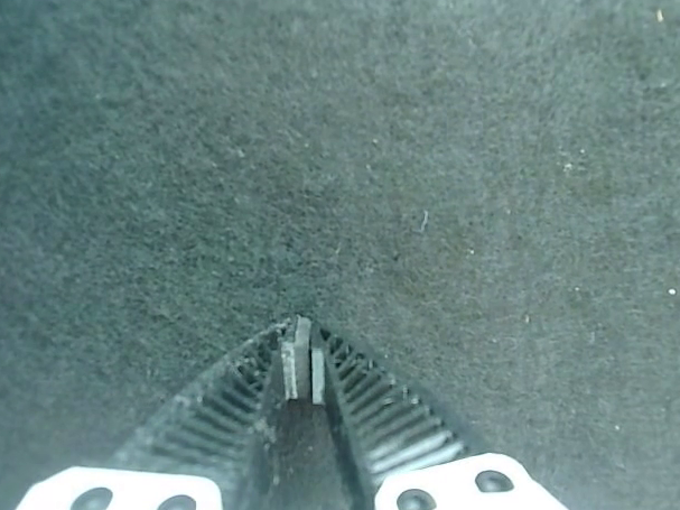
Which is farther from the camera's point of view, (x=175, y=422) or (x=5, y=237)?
(x=5, y=237)

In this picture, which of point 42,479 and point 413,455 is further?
point 42,479

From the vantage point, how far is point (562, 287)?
0.408 ft

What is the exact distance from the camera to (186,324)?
12.1 centimetres

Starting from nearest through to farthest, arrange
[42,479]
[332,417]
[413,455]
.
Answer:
[413,455] < [332,417] < [42,479]

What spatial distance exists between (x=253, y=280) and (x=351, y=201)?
3.0 centimetres

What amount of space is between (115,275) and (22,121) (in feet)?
0.126

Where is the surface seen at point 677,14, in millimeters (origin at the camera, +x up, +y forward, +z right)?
(53, 110, 74)

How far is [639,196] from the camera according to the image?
0.395ft

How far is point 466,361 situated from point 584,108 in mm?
65

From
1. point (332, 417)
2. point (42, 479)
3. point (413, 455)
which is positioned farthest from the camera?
point (42, 479)

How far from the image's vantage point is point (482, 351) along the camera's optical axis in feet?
0.417

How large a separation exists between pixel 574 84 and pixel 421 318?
0.208 ft

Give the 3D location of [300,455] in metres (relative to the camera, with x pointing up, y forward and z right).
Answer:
(-0.049, 0.127, -0.010)

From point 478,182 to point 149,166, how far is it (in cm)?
7.5

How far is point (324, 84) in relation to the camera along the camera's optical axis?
11.0 cm

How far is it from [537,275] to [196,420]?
0.275ft

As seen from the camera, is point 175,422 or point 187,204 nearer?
point 175,422

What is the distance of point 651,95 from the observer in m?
0.115

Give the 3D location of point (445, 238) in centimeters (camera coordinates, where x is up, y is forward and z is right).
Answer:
(0.4, 12.0, 2.5)

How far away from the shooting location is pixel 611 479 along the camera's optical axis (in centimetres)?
13.7

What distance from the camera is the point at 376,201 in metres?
0.117

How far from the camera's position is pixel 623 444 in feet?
0.442
